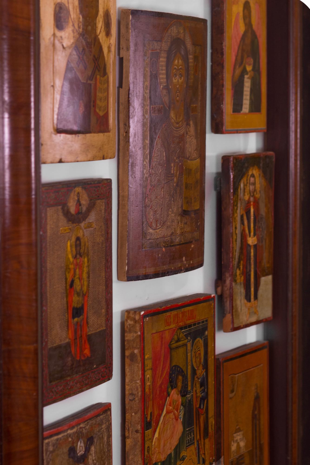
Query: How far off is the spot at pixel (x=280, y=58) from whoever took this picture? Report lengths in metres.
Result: 1.45m
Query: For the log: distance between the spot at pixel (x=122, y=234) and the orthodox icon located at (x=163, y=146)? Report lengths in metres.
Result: 0.13m
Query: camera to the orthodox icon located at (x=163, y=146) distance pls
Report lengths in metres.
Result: 1.25m
